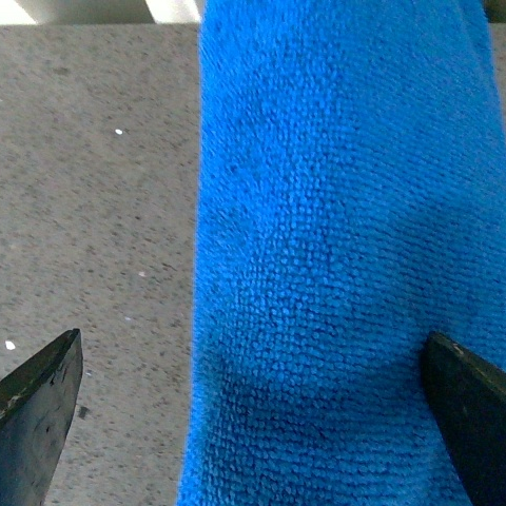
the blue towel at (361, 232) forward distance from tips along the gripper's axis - 8 mm
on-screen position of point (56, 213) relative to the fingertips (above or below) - Above
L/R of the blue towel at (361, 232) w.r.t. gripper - Right
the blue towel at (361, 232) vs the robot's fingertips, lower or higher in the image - Higher
